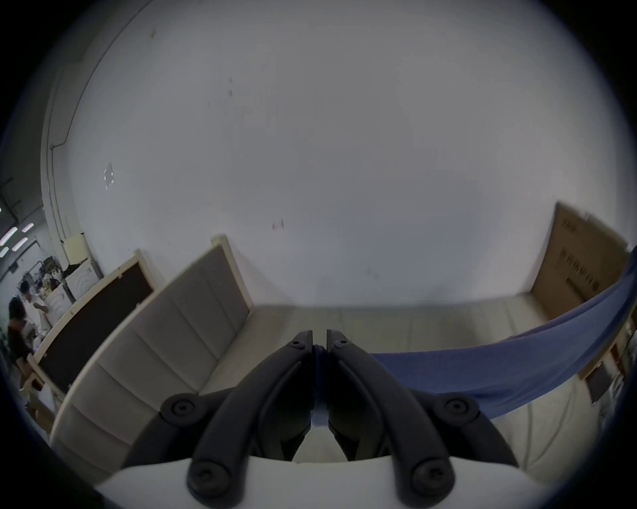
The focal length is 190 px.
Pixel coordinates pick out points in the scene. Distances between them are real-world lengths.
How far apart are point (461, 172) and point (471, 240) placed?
25.3cm

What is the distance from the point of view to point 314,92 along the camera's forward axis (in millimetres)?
429

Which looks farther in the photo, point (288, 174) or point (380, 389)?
point (288, 174)

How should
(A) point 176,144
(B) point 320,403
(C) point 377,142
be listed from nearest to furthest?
(B) point 320,403, (C) point 377,142, (A) point 176,144

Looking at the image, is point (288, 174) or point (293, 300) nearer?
point (288, 174)

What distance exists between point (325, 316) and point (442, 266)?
50.7 centimetres

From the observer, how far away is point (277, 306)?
2.824ft

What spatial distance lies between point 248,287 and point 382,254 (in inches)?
24.60

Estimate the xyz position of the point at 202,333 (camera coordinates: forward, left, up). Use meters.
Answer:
(0.551, 0.411, -0.277)

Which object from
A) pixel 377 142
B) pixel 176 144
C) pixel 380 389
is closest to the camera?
pixel 380 389

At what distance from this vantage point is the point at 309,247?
69.6cm

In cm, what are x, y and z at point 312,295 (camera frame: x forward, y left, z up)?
(80.8, 2.9, -17.3)

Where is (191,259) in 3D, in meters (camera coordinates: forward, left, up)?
(0.873, 0.686, -0.021)

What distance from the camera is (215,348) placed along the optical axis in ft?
1.966

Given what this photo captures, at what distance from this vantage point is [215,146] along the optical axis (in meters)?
0.561

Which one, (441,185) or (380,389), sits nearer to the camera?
(380,389)

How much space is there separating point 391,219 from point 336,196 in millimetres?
195

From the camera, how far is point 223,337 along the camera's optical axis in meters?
0.649

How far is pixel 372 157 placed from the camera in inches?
19.78

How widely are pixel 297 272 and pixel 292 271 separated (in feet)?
0.073

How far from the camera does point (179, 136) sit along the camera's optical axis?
553mm

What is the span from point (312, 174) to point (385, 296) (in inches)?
21.50

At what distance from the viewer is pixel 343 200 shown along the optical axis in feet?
1.925
